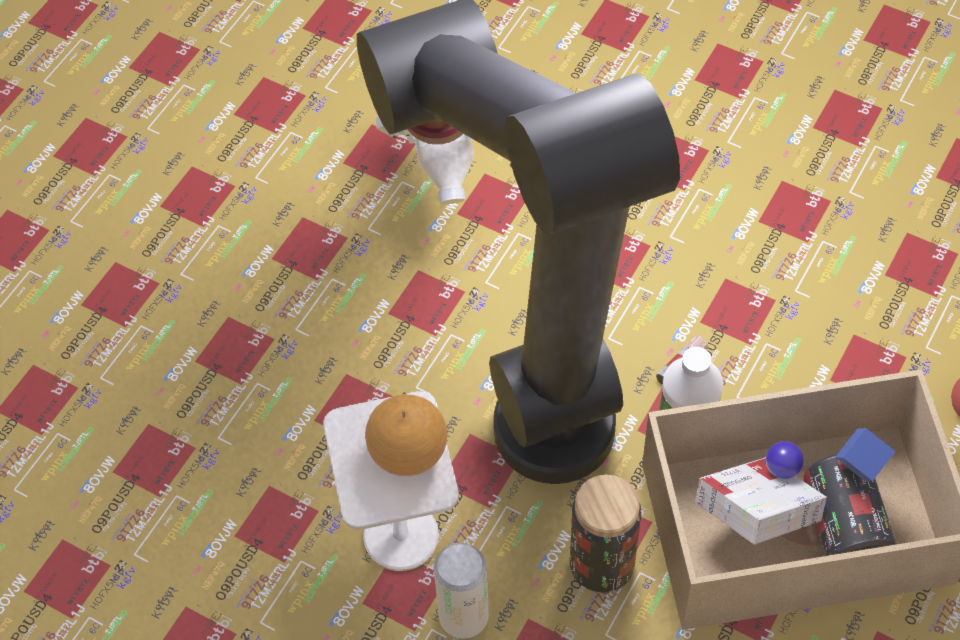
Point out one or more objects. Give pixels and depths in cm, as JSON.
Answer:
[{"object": "block", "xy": [865, 454], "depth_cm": 181.1}, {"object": "jar", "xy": [604, 533], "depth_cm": 174.6}]

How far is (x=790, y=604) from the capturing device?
183.6 cm

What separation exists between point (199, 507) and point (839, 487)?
70.0cm

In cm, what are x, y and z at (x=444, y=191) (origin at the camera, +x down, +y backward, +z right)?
(-14.7, -198.6, -4.1)

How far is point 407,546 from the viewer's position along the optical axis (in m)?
1.896

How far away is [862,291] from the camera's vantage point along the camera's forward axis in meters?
2.067

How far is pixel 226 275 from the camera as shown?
6.889ft

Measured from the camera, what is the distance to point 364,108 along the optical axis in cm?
223.2

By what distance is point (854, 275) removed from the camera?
2079 mm

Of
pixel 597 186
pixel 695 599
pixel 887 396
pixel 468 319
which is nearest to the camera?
pixel 597 186

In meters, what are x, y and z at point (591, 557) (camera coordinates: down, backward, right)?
(0.245, -1.796, 0.115)

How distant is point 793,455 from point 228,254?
73.0 cm

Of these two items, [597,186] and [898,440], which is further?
[898,440]

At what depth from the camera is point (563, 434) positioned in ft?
6.238

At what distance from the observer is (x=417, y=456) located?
5.536 ft

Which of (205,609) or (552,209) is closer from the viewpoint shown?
(552,209)

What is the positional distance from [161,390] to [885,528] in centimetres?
82.8

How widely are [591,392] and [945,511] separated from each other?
0.396 m
